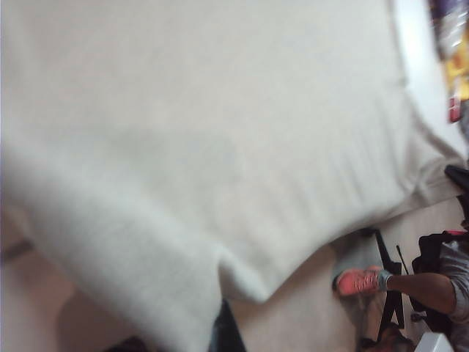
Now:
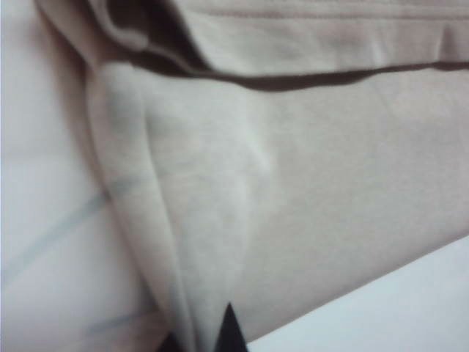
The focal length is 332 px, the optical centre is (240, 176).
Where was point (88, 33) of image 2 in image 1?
out of view
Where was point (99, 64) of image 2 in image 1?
out of view
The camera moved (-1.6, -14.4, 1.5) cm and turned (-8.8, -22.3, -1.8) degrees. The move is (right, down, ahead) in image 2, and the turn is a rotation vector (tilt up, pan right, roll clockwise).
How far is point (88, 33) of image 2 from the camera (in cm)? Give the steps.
Match in image 1: out of view, so can't triangulate
Estimated depth ≈ 10.2 cm
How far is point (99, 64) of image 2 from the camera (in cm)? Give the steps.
Match in image 1: out of view, so can't triangulate
Estimated depth ≈ 10.3 cm
